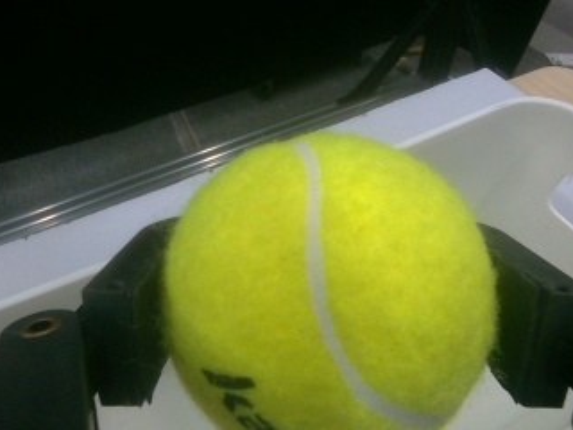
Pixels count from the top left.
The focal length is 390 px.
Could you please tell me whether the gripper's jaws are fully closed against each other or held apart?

The gripper's jaws are held apart, with an object between them.

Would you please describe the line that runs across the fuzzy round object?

It is a pale, curved seam that stands out against the bright fuzzy surface.

Find the real distance, not the image one, between the tennis ball @ column 328, row 289 and the white tray @ column 520, row 146.

15.0cm

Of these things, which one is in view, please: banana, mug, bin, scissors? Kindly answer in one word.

Bin

How far off is the tennis ball @ column 328, row 289 from whoever took this picture?

5.9cm

